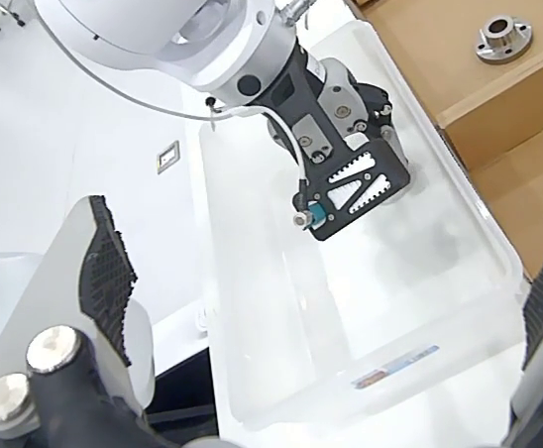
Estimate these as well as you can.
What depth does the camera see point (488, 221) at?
~26 centimeters
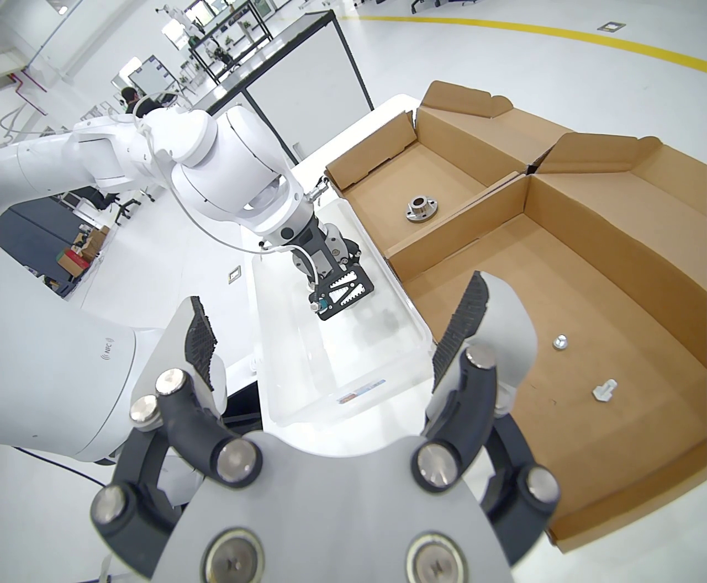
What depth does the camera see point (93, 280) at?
~357 centimeters
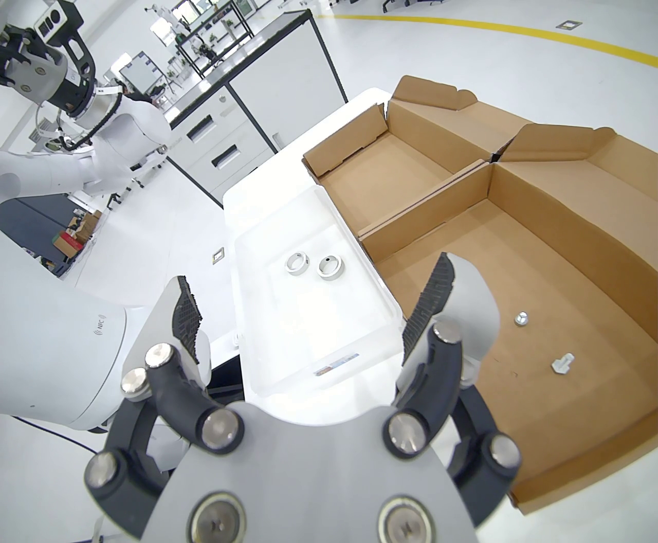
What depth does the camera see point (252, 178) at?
~81 centimeters
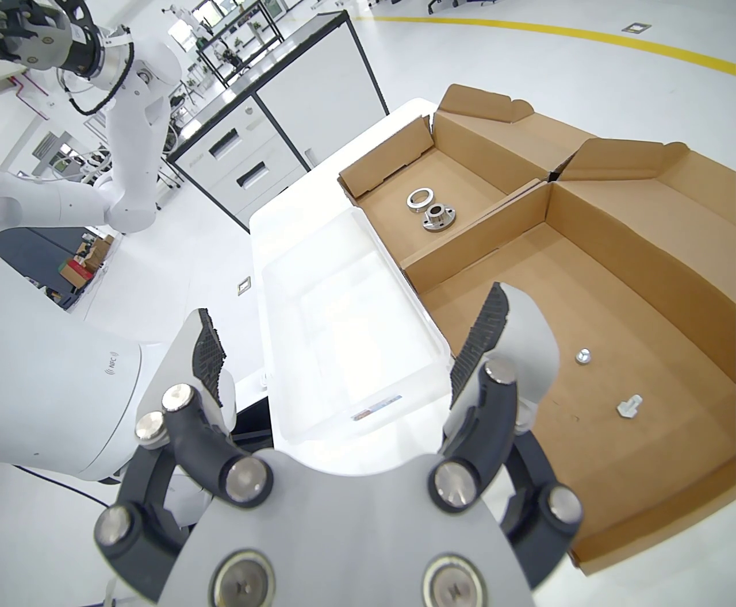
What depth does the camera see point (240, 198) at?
~108 centimeters
